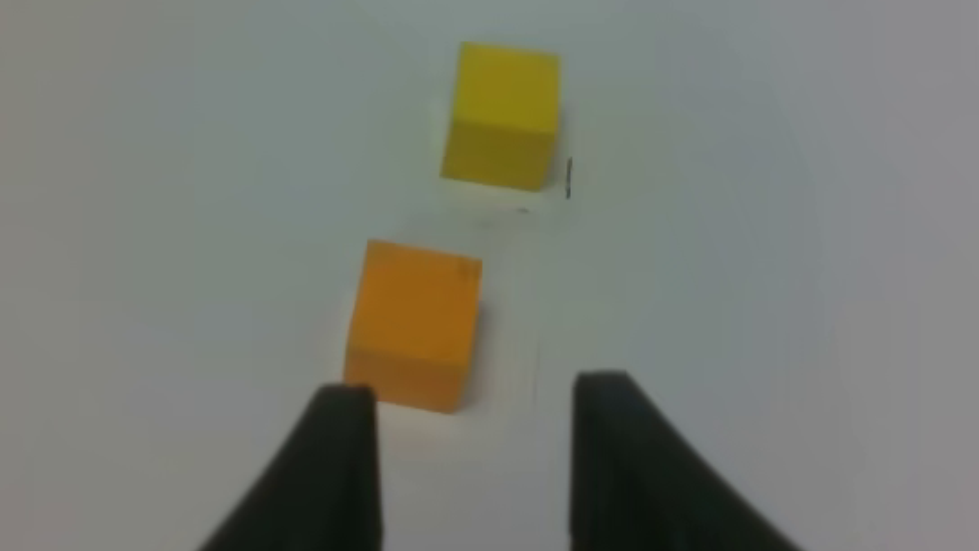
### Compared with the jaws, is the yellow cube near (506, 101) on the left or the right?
right

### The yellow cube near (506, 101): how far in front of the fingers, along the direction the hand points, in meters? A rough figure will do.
~0.29 m

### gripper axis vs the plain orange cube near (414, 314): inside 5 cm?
nope

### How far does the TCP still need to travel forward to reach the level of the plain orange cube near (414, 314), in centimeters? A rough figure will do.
~21 cm

